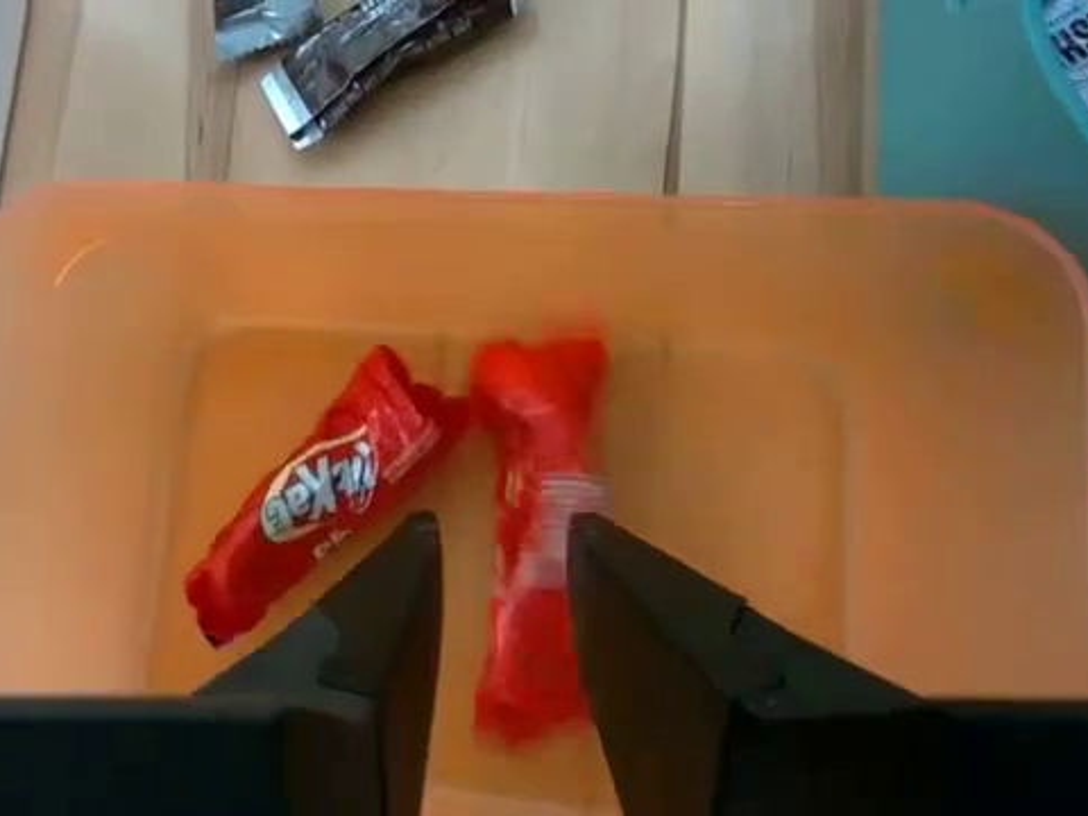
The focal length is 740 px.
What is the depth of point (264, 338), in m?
0.191
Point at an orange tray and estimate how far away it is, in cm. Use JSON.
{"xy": [848, 431], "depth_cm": 16.6}
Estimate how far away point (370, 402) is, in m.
0.160
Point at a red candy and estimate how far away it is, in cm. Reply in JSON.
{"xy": [391, 427], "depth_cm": 15.7}
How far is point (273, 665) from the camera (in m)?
0.063
